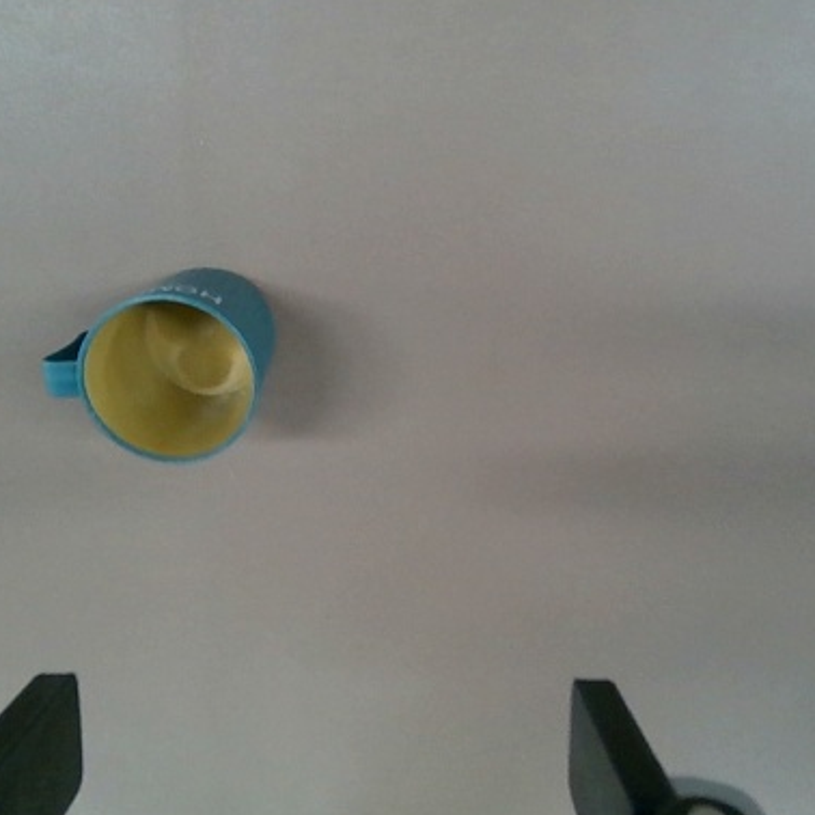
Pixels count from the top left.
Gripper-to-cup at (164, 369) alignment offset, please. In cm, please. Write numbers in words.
Eleven centimetres left / four centimetres up

